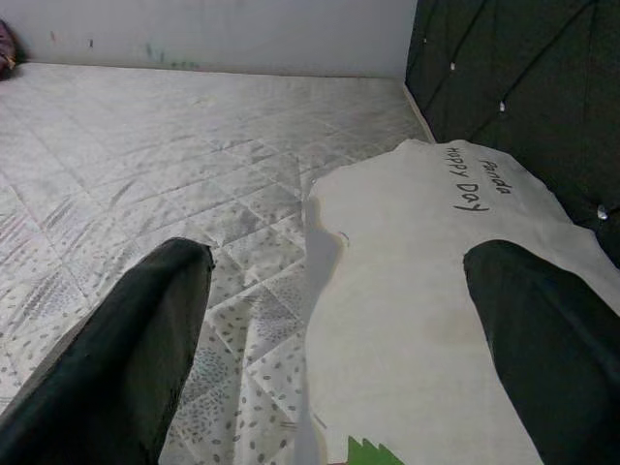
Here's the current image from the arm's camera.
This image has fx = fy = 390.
- Work out how far the spot at pixel (71, 283) is from the camera's viewpoint. I need it in inches.
- Close to 21.8 inches.
- What depth does the camera see the spot at pixel (315, 127) at in inches?
- Estimated at 39.0 inches.
- what depth is the spot at pixel (279, 116) at
I need it in inches.
- About 40.8 inches from the camera.
- Which is closer to the camera if you compare the spot at pixel (269, 186) and the spot at pixel (201, 432)?
- Going with the spot at pixel (201, 432).
- From the camera, how far is the spot at pixel (392, 286) in inches?
- 14.0 inches from the camera.
